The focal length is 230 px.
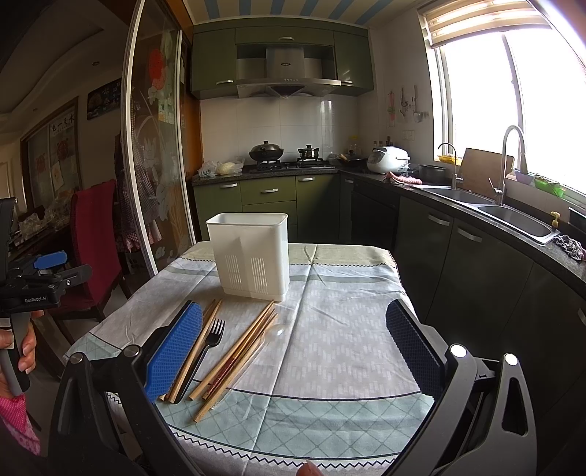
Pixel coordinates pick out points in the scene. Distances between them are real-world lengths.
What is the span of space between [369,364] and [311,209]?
1784 mm

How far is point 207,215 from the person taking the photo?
6.074 feet

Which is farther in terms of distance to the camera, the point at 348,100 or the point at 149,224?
the point at 348,100

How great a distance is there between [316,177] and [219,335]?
1.727 metres

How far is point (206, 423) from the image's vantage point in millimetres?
194

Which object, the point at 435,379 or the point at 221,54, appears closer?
the point at 435,379

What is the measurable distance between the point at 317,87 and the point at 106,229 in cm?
202.4

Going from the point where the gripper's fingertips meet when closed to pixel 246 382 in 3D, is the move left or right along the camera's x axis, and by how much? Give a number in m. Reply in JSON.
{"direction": "left", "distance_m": 0.061}

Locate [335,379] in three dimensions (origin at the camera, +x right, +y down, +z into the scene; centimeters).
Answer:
(5.9, 18.5, 25.8)

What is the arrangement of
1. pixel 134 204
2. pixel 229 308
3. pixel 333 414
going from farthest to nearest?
pixel 134 204
pixel 229 308
pixel 333 414

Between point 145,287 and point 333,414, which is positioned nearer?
point 333,414

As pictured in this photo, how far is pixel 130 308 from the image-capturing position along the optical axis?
1.283 ft

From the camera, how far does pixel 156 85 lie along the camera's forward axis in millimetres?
909

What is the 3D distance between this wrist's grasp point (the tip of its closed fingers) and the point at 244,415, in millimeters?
202

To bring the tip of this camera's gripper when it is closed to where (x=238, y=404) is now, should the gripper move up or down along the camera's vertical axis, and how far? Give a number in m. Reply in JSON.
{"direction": "down", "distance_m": 0.169}

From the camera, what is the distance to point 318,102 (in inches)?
83.16

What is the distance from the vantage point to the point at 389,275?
18.77 inches

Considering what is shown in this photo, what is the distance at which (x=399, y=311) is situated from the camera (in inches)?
3.73

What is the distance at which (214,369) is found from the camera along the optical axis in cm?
26.8

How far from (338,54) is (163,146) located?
1.789 metres

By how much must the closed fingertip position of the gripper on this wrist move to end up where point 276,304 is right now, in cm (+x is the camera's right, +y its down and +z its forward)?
(-2.8, 8.3, 28.9)

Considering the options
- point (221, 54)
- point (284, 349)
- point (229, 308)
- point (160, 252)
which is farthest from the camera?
point (221, 54)

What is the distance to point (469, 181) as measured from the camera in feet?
3.356

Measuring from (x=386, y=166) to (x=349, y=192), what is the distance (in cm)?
39.2

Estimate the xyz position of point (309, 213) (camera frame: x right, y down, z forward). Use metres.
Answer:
(0.164, -0.254, 2.009)

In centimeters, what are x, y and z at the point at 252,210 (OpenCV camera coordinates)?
(-32.6, -26.8, 190.7)

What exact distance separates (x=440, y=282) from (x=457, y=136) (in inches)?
45.18
